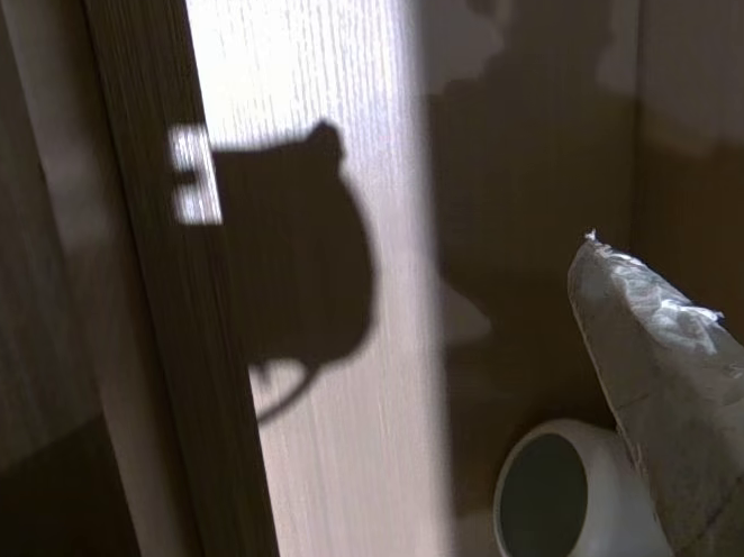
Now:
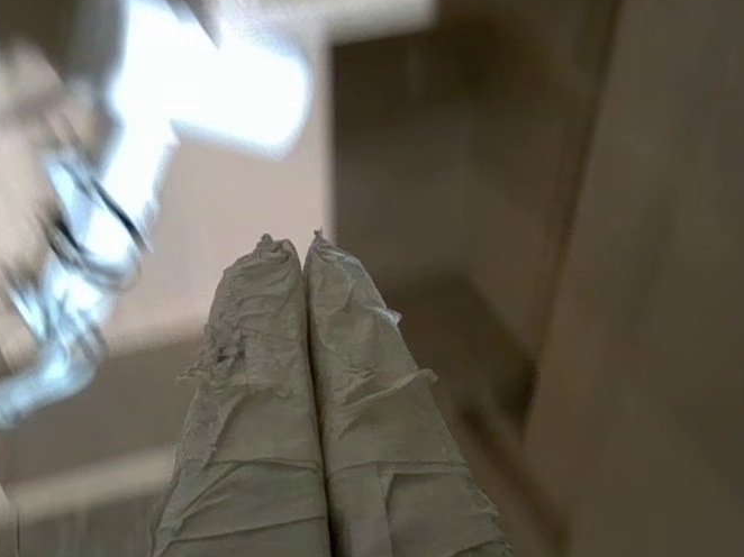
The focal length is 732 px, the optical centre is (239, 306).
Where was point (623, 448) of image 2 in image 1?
out of view
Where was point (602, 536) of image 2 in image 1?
out of view
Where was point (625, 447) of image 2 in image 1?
out of view
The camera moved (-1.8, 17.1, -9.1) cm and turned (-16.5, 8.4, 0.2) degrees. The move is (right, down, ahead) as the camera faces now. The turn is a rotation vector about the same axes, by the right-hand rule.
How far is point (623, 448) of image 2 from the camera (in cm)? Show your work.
Same point in image 1: out of view, so can't triangulate
Depth ≈ 34.9 cm
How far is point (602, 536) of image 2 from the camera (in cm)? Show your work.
Same point in image 1: out of view, so can't triangulate
Depth ≈ 37.9 cm
